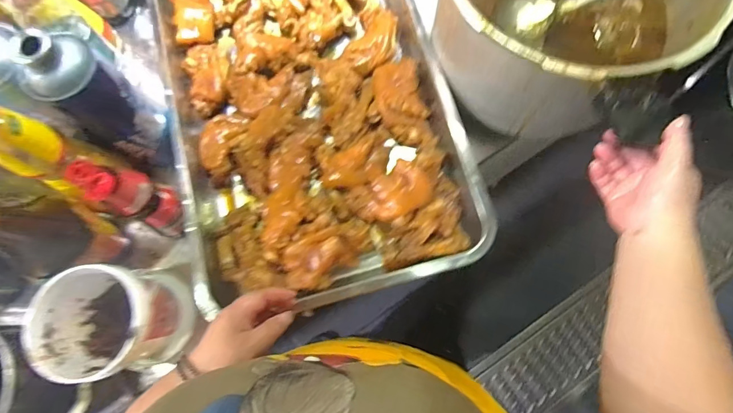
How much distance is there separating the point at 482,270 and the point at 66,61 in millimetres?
1315

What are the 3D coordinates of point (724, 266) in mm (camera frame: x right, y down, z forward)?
(1241, 207, 1362)

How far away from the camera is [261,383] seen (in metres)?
0.29

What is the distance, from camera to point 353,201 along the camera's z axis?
570 millimetres

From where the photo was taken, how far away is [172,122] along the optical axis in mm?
561

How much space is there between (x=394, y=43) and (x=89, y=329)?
1.970 feet

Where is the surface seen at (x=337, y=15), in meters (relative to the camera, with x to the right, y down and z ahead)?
(-0.046, -0.300, 0.615)

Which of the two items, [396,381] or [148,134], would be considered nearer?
[396,381]

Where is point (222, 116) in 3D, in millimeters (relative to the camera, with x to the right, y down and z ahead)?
(-224, -141, 611)

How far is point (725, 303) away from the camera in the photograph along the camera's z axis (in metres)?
1.39

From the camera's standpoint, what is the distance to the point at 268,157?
1.893 feet

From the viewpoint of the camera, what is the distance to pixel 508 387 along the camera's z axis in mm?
1265

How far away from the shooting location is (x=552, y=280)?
1342mm

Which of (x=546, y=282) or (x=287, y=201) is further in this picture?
(x=546, y=282)

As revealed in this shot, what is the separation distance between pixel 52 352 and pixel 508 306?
128.8cm

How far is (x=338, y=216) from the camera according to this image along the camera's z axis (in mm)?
572

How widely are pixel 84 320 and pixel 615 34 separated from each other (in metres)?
0.81

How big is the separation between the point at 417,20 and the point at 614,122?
12.44 inches

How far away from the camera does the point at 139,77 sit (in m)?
0.67

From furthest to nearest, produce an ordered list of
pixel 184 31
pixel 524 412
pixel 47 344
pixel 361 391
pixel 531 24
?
pixel 524 412, pixel 184 31, pixel 531 24, pixel 47 344, pixel 361 391

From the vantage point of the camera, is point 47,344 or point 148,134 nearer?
point 47,344

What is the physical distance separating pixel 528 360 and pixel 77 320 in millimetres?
1237

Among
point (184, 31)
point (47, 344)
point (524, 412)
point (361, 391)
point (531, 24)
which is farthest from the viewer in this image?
point (524, 412)
